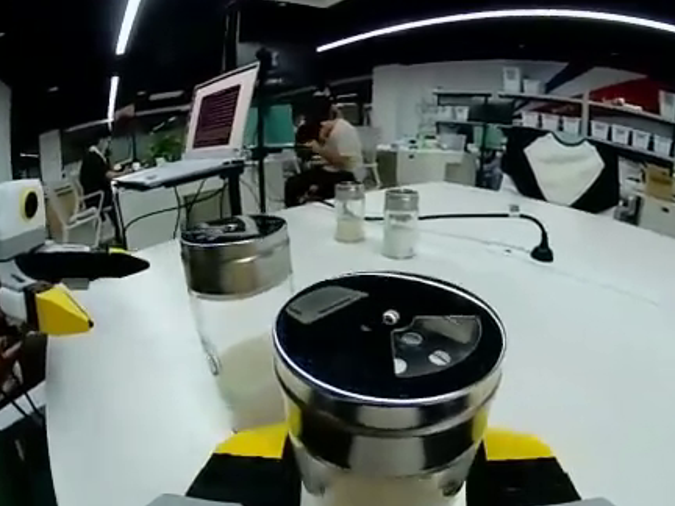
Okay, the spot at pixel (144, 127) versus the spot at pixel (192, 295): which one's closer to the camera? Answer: the spot at pixel (192, 295)
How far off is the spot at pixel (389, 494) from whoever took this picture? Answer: 6.3 centimeters
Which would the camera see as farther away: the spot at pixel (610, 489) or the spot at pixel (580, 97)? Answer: the spot at pixel (580, 97)
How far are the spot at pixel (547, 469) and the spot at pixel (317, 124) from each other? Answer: 262.4 centimeters
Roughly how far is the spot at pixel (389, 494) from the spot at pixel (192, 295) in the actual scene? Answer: 11.8 centimeters
